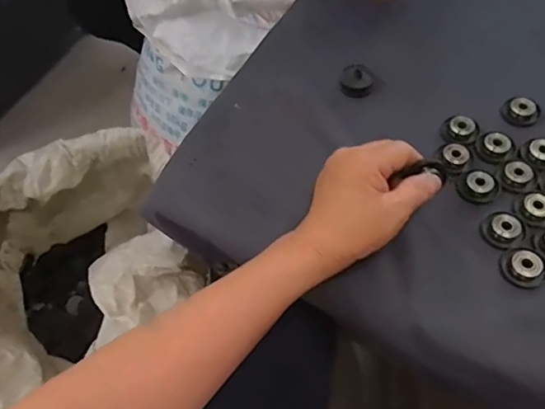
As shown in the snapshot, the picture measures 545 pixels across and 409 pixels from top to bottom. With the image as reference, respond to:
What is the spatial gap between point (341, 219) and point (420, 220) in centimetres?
9.3

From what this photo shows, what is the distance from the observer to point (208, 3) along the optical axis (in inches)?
28.67

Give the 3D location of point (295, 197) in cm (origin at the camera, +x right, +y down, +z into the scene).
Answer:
(2.1, -0.6, 50.0)

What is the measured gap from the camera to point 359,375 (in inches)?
32.14

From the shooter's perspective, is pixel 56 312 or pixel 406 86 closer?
pixel 406 86

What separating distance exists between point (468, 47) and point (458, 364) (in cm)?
36.0

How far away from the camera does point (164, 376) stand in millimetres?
326

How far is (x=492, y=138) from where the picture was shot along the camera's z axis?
0.475m

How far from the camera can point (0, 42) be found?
1131mm

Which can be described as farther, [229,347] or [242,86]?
[242,86]

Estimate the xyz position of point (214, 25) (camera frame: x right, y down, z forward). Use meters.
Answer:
(-0.079, -0.245, 0.740)

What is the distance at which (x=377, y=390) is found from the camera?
80.4 centimetres

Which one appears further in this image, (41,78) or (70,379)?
(41,78)

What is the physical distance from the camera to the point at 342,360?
82.1cm

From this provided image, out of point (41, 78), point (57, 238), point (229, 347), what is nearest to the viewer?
point (229, 347)

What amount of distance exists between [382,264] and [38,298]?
0.715 metres

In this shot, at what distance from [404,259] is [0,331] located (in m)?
0.505

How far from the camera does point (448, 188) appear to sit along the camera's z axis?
17.83 inches

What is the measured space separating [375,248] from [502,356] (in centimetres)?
11.7

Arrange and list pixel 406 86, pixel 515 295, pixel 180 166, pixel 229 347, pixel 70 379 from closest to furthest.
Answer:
pixel 70 379
pixel 229 347
pixel 515 295
pixel 180 166
pixel 406 86

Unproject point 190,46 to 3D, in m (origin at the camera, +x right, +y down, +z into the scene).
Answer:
(-0.115, -0.220, 0.756)

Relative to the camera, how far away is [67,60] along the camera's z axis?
1.432 metres

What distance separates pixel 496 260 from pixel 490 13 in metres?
0.338
